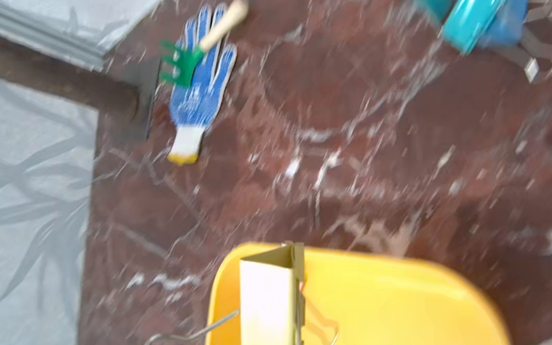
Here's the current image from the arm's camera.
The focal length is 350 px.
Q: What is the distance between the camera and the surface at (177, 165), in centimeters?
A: Estimated at 53.7 centimeters.
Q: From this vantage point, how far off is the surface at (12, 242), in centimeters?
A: Around 70.5 centimeters.
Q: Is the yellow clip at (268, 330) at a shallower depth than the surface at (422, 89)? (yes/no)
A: Yes
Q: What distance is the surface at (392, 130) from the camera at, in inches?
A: About 12.0 inches from the camera.
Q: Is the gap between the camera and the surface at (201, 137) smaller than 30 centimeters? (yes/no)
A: No
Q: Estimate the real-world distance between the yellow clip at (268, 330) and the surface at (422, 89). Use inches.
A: Roughly 9.7 inches in a straight line.
